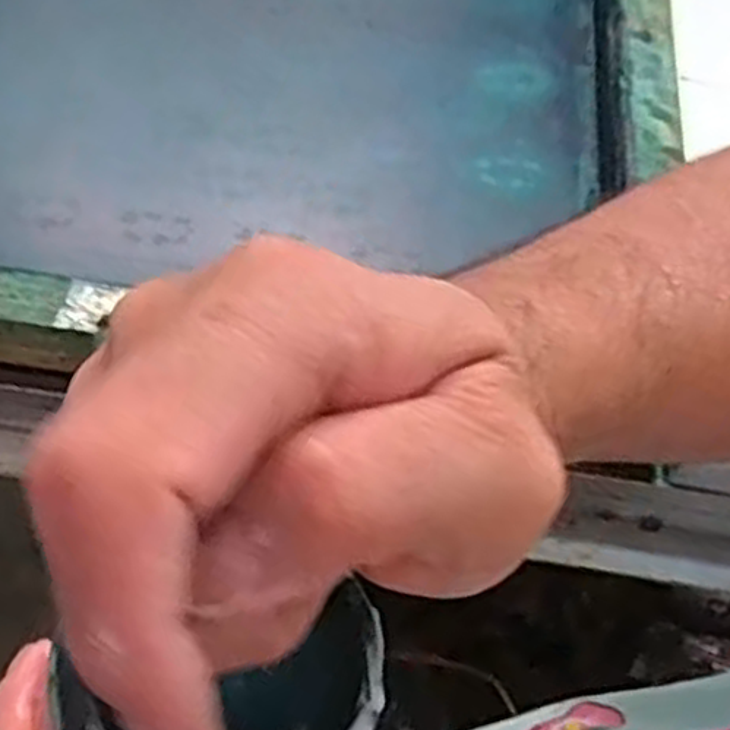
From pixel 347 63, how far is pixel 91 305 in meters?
0.34

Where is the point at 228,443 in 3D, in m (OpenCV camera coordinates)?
(-0.019, 0.011, 0.137)

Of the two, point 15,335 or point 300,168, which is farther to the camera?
point 300,168

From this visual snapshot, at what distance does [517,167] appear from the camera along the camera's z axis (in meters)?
0.75

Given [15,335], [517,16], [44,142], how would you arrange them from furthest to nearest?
[517,16] → [44,142] → [15,335]

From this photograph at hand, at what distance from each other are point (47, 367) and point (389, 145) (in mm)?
310

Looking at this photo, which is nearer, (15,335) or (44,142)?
(15,335)

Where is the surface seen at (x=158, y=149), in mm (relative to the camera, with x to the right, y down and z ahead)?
(-148, -150, 714)

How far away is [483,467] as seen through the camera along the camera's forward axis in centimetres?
16.1

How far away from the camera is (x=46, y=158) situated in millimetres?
693

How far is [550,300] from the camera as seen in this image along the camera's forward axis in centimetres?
24.1

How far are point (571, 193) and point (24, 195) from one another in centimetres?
37.6

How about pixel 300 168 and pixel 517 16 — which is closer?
pixel 300 168

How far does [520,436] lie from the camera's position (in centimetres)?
16.6

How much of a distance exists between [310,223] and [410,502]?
557 mm

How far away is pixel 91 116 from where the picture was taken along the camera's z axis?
0.72 m

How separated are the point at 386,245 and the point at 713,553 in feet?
0.91

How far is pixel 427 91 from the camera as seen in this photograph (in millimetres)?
809

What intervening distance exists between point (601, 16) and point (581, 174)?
0.17 meters

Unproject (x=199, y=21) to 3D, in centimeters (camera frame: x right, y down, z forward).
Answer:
(-13.4, -26.8, 81.6)

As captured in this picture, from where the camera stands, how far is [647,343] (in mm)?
245

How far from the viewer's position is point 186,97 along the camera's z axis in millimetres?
753

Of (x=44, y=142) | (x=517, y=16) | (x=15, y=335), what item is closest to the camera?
(x=15, y=335)
